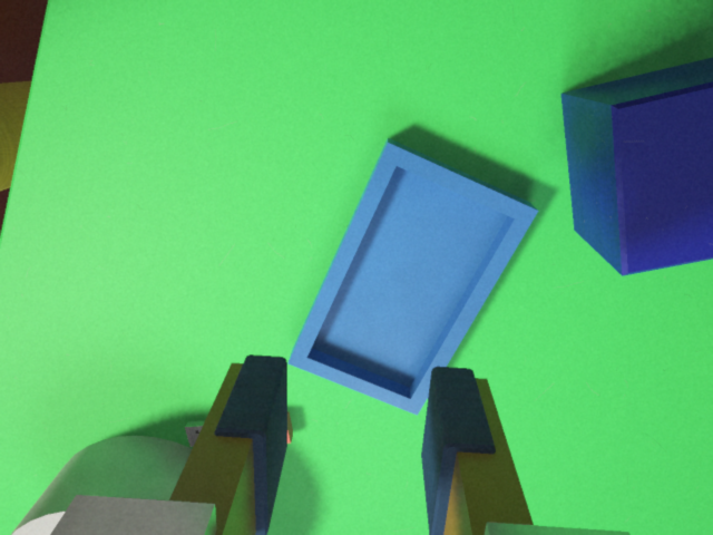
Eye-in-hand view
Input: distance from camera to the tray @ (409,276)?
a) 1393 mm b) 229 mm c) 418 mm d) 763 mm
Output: b
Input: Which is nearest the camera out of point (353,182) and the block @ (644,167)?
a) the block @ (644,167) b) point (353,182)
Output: a
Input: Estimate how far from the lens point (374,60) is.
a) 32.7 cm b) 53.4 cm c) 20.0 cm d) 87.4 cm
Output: c
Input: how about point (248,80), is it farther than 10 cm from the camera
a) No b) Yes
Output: b
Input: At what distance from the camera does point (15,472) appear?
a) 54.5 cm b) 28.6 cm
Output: b
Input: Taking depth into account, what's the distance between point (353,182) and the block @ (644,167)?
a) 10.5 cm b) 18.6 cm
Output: a
